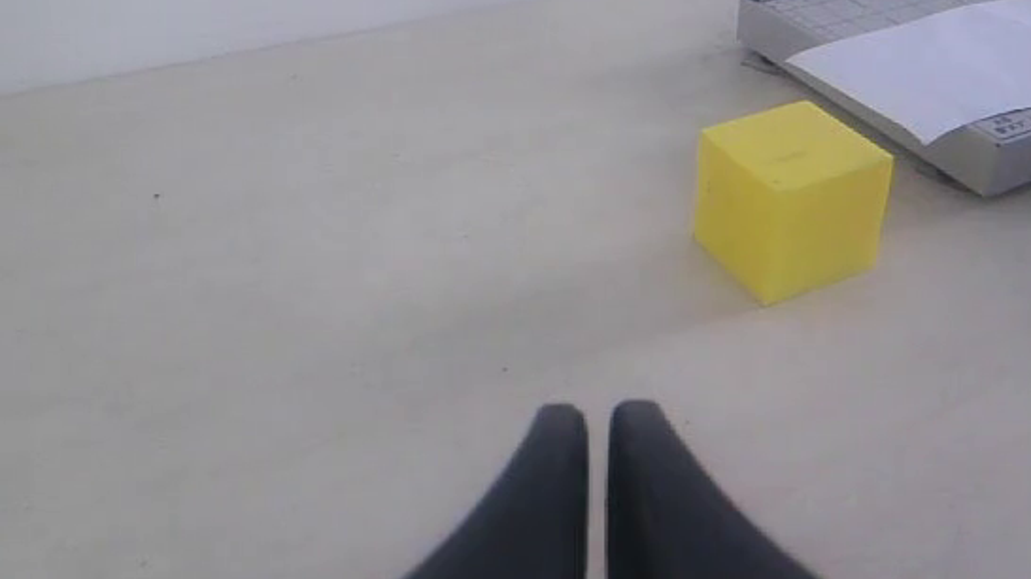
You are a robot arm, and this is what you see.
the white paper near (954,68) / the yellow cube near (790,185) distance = 8 inches
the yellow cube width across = 4 inches
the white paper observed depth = 20 inches
